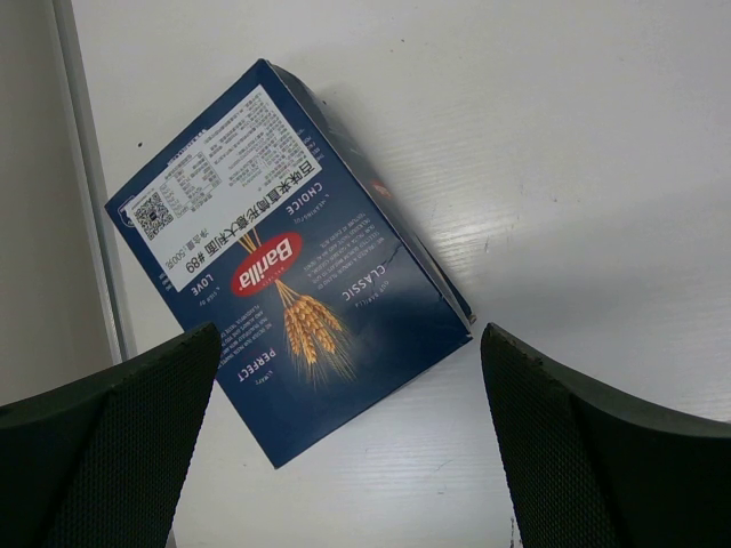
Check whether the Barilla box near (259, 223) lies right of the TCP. No.
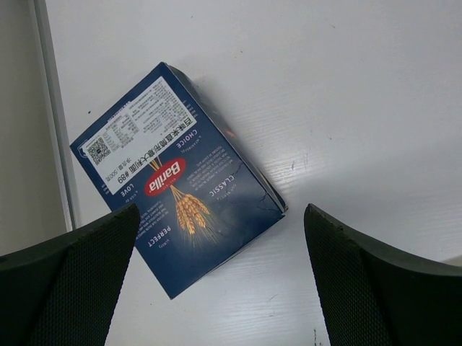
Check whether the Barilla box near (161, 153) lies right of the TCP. No.
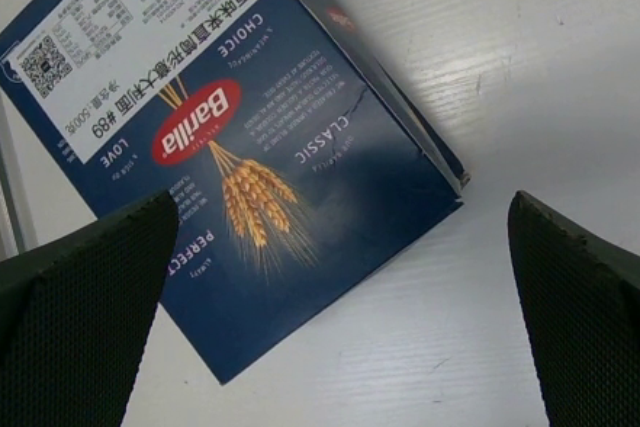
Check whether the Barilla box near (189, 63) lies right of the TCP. No.
